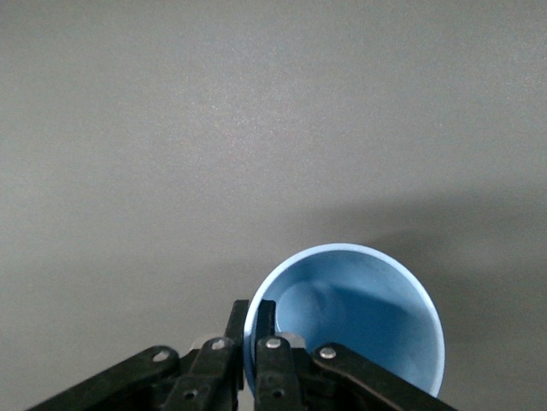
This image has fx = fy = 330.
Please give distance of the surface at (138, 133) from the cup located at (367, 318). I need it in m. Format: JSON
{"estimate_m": 0.199}

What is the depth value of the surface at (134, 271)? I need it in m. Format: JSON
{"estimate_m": 0.255}

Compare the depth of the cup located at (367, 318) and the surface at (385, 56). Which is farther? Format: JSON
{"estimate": "surface at (385, 56)"}

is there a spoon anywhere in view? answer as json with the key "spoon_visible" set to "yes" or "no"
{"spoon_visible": "no"}

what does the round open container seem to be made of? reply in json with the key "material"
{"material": "plastic"}

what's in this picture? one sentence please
a black gripper is holding a light blue cup by its rim over a plain grey surface.

